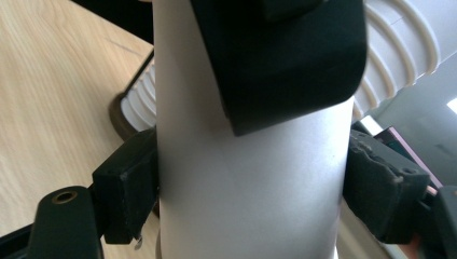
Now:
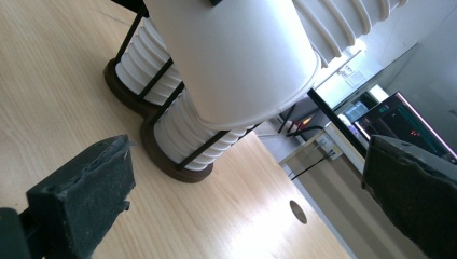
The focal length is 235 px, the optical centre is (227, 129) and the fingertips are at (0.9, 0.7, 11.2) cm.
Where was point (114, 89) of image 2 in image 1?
[119, 128]
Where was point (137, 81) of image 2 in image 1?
[144, 121]
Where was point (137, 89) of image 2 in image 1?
[143, 128]
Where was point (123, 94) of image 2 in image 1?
[128, 134]
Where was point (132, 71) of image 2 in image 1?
[138, 110]
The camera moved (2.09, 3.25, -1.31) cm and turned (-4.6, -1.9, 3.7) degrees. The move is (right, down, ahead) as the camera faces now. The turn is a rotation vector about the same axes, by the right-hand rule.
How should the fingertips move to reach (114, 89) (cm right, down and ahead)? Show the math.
Same point in image 1: (119, 128)
Lens distortion: small
With the camera's turn undone = (119, 128) rotated by (4.6, 1.9, -3.7) degrees = (128, 116)
Shift in y = 116 - 89 = 27 px
Pixels from centre = 116 - 129 = -13 px
Depth = (focal length * move down - pixels from centre * move ahead) / shift = (235 * 3.25 - (-13) * (-1.31)) / 27 = (763.75 - 17.03) / 27 = 746.72 / 27 = 27.7 cm
Right of the camera = (x - centre x) * depth / focal length = (114 - 227) * 27.7 / 235 = -13.3 cm
Down from the camera = (y - centre y) * depth / focal length = (89 - 129) * 27.7 / 235 = -4.7 cm
From the fingertips = (right, down, depth) - fingertips = (-13.3, -4.7, 27.7) - (0.9, 0.7, 11.2) = (-14.2, -5.4, 16.5) cm
Would the fingertips close on that exact spot? no
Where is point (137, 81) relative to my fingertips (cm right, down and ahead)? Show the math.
Same point in image 1: (144, 121)
Lens distortion: small
With the camera's turn undone = (144, 121) rotated by (4.6, 1.9, -3.7) degrees = (151, 107)
Shift in y = 107 - 81 = 26 px
Pixels from centre = 107 - 129 = -22 px
Depth = (focal length * move down - pixels from centre * move ahead) / shift = (235 * 3.25 - (-22) * (-1.31)) / 26 = (763.75 - 28.82) / 26 = 734.93 / 26 = 28.3 cm
Right of the camera = (x - centre x) * depth / focal length = (137 - 227) * 28.3 / 235 = -10.8 cm
Down from the camera = (y - centre y) * depth / focal length = (81 - 129) * 28.3 / 235 = -5.8 cm
From the fingertips = (right, down, depth) - fingertips = (-10.8, -5.8, 28.3) - (0.9, 0.7, 11.2) = (-11.7, -6.5, 17.1) cm
Would the fingertips close on that exact spot? no
